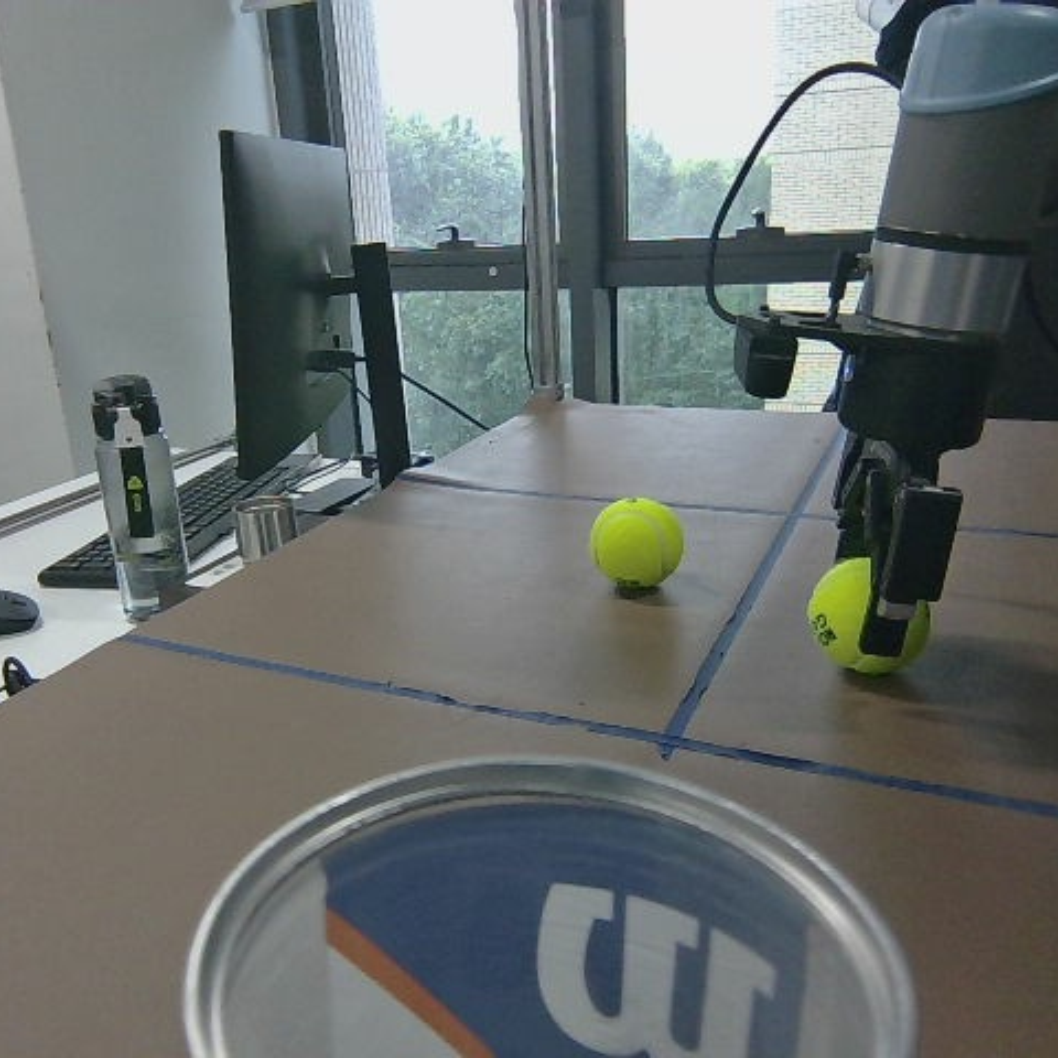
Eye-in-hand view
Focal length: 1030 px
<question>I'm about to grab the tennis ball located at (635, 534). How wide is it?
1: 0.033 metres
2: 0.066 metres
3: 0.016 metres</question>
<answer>2</answer>
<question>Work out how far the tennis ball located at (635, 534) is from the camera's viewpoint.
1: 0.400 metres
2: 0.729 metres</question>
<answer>2</answer>
